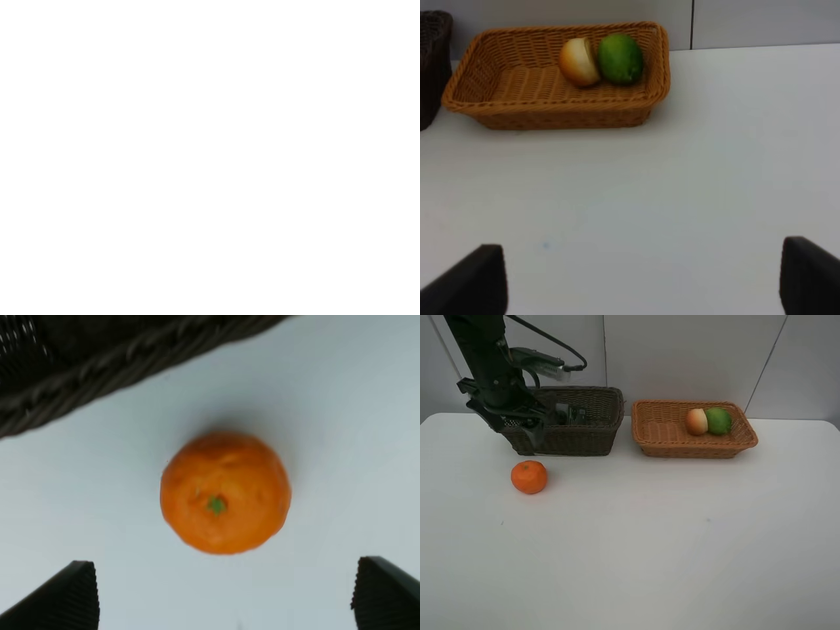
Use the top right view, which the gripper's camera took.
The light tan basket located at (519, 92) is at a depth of 57 cm.
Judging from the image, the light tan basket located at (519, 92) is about 28 cm long.
